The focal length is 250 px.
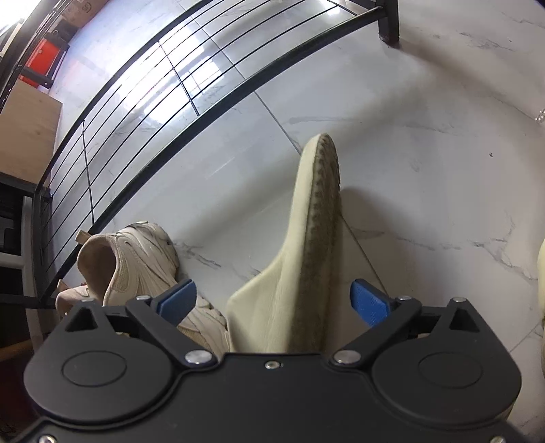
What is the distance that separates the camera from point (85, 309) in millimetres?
71

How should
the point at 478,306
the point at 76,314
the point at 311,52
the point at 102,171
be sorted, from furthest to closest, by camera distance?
the point at 102,171, the point at 311,52, the point at 478,306, the point at 76,314

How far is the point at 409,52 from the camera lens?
23.4 cm

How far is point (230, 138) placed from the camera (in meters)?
0.292

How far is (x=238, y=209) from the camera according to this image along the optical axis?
269 mm

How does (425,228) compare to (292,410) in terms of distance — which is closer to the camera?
(292,410)

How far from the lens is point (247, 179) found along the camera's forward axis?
27.3 centimetres

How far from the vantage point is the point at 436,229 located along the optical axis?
0.199 meters

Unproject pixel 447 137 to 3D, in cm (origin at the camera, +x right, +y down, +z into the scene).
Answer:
(17.9, -8.9, 20.6)

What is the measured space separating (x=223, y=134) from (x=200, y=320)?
217mm

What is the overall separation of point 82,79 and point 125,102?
538 mm

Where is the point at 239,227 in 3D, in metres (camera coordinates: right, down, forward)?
(-0.035, 0.004, 0.265)

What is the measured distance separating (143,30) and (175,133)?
0.528m

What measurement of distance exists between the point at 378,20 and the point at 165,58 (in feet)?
1.278

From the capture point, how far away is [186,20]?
15.87 inches

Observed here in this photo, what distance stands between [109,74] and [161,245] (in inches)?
23.39

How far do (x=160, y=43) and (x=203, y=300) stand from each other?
1.739 ft

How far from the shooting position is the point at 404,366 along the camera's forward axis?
4.8 cm

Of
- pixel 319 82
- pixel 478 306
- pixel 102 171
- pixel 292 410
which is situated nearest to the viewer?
pixel 292 410

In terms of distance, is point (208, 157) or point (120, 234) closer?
point (120, 234)

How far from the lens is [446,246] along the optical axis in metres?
0.193

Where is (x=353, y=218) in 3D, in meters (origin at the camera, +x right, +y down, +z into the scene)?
(0.074, -0.005, 0.228)

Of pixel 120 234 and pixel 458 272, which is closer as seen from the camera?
pixel 458 272
